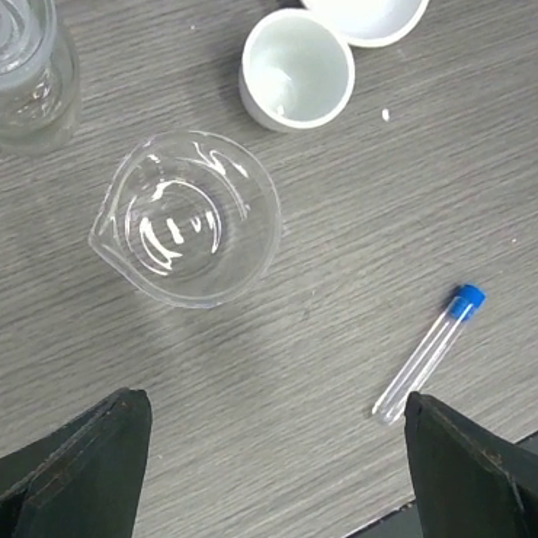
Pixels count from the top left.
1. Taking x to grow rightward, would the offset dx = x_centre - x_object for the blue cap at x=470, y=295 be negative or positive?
negative
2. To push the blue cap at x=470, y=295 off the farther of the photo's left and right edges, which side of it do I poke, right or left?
right
